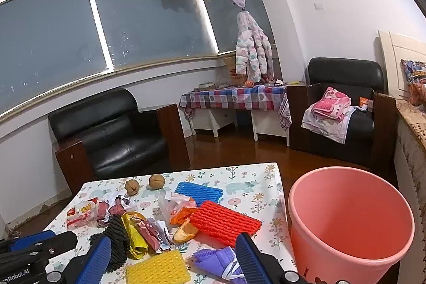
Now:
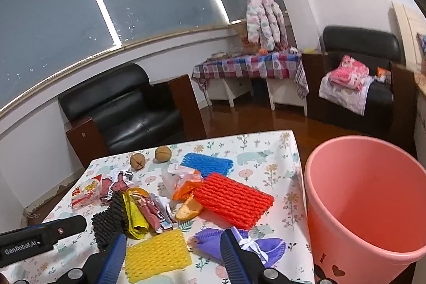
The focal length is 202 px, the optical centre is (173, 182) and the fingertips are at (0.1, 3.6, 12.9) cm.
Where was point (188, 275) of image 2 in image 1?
out of view
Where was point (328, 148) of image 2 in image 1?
[310, 177]
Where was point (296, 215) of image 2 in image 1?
[281, 236]
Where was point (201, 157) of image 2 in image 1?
[194, 186]
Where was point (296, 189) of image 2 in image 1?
[280, 215]
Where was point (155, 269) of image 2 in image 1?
out of view
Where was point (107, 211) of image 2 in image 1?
[105, 232]
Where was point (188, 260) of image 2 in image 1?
[187, 276]
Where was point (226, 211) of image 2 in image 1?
[219, 234]
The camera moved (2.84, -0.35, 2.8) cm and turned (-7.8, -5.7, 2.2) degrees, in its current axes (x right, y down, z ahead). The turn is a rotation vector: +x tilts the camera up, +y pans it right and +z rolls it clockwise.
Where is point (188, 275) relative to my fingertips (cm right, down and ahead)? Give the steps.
Match in image 1: out of view, so can't triangulate
Estimated depth ≈ 20.4 cm
Right of the camera ≈ 1.7 cm
Down from the camera ≈ 10.1 cm
From the fingertips = (right, down, depth) - fingertips = (1.7, 10.1, 20.4) - (0.1, 3.6, 12.9) = (1.6, 6.5, 7.5) cm
Would the fingertips close on that exact spot? no
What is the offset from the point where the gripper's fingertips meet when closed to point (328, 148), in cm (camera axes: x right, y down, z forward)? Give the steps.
Match in image 1: (310, 177)
Lens distortion: too large to triangulate
Estimated depth ≈ 22.9 cm
Right of the camera ≈ 22.9 cm
Down from the camera ≈ -5.0 cm
From the fingertips = (right, down, depth) - fingertips = (22.9, -5.0, 22.9) - (0.1, 3.6, 12.9) = (22.8, -8.6, 10.0) cm
Would the fingertips close on that exact spot? no
